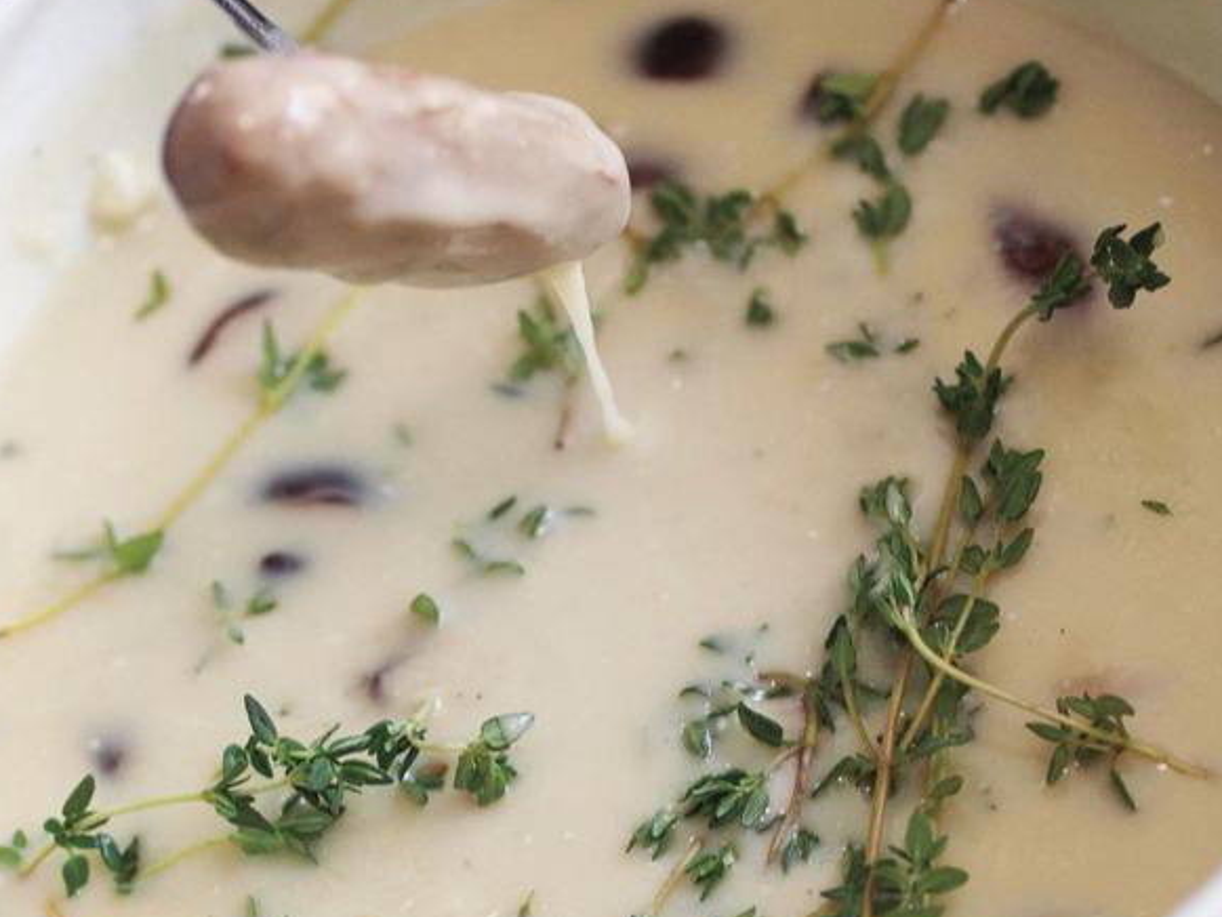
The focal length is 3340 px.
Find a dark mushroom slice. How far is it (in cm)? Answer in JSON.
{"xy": [318, 486], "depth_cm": 46.1}
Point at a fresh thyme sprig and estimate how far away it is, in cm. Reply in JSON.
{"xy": [272, 793], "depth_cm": 42.7}
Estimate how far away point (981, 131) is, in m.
0.47
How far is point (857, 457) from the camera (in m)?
0.44
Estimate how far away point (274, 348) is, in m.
0.47
